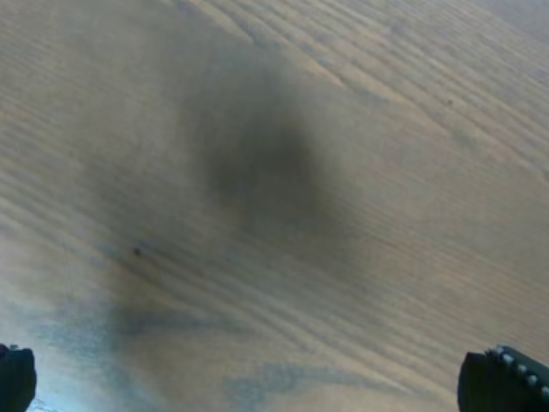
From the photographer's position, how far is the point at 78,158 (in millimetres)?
270

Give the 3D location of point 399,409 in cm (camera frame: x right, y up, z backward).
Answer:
(7.3, -12.0, -28.2)

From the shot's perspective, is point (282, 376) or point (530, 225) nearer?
point (282, 376)

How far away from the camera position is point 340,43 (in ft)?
1.141

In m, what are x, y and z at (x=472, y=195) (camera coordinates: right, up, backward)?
(0.139, 0.008, -0.342)

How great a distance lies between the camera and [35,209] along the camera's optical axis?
25.6 centimetres

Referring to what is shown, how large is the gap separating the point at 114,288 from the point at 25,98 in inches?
4.89

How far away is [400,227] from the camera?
31.8 cm

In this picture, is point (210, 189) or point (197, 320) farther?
point (210, 189)

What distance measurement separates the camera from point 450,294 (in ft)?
1.032

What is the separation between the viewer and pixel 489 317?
1.043 ft

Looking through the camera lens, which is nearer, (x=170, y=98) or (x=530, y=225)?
(x=170, y=98)

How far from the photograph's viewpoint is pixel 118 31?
300mm

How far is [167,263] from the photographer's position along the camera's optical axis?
26.8cm

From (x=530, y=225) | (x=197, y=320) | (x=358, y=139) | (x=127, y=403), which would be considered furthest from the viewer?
(x=530, y=225)

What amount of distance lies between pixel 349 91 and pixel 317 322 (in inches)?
6.37

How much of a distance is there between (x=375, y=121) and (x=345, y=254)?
100mm

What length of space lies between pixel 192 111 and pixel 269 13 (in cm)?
9.9

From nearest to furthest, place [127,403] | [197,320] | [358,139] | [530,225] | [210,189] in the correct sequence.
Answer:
1. [127,403]
2. [197,320]
3. [210,189]
4. [358,139]
5. [530,225]

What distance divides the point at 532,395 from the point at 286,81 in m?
0.273

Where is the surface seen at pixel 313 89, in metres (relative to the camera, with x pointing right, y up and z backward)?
(0.026, 0.080, -0.329)

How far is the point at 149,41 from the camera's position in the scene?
0.999 ft

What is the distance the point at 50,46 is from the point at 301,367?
0.805ft
